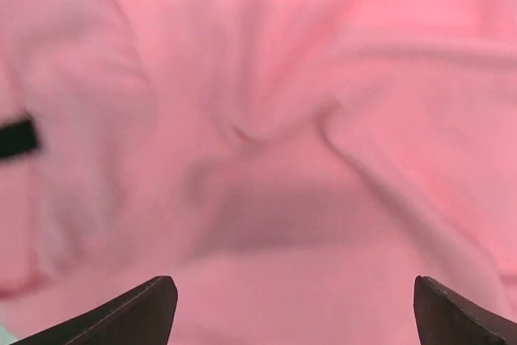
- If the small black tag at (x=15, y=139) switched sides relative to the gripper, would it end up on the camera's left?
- No.
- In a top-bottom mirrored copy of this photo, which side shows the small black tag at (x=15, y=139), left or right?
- Left.
